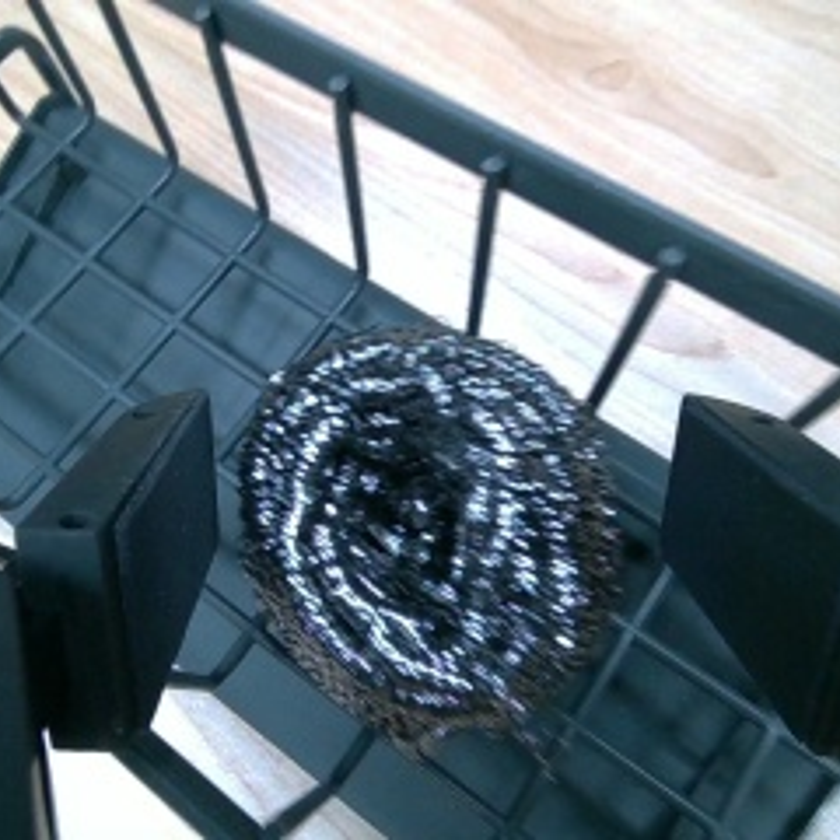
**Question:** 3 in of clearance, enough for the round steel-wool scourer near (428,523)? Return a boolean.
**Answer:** true

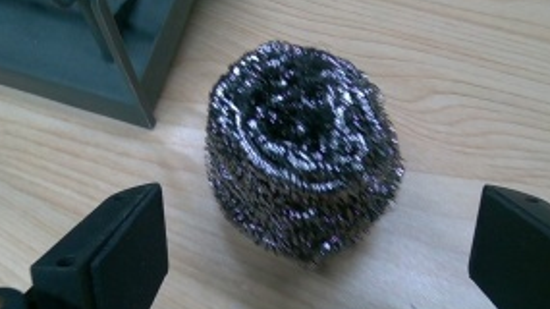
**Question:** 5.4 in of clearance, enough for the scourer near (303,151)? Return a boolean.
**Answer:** true

